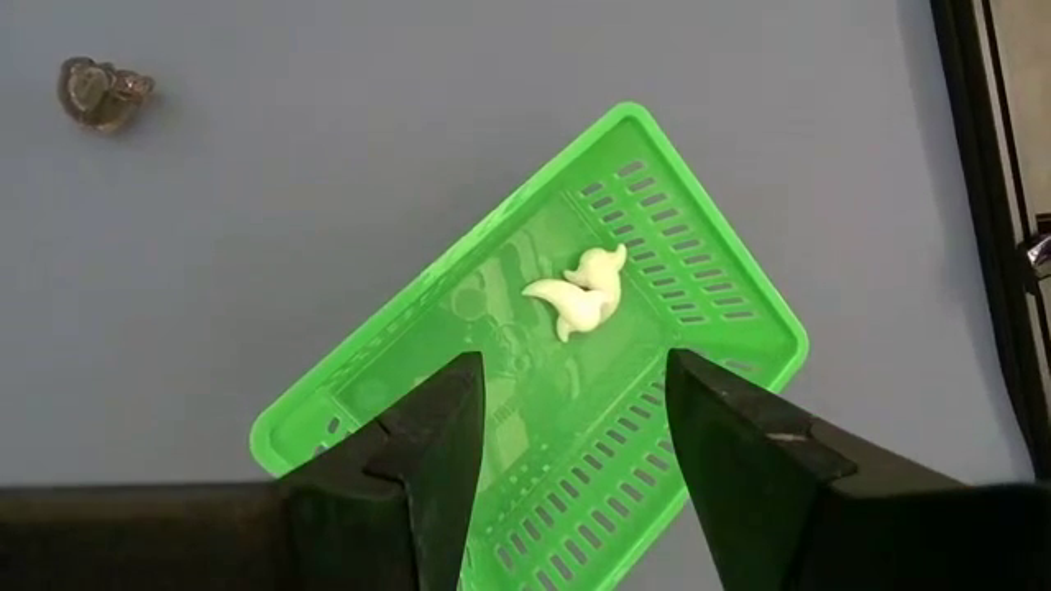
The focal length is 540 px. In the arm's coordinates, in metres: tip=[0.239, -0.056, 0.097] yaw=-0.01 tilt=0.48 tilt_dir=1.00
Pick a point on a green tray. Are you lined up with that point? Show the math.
Green tray: pixel (723, 279)
Spot straight below the gripper: (478, 355)
Error right in the picture ~ 0.081 m
Error up in the picture ~ 0.029 m
Picture right, in the arm's axes = (cos(yaw), sin(yaw)) = (cos(-0.01), sin(-0.01)) = (1.000, -0.010)
Picture up, in the arm's axes = (-sin(yaw), cos(yaw)) = (0.010, 1.000)
Move = error right * picture right + error up * picture up = 0.081 * (1.000, -0.010) + 0.029 * (0.010, 1.000) = (0.081, 0.028) m
New position = tip + move = (0.239, -0.056) + (0.081, 0.028) = (0.320, -0.028) m
Distance to move = sqrt(0.081**2 + 0.028**2) = 0.086 m
Lined up (within 0.02 m)? 0.086 >= 0.02, so no
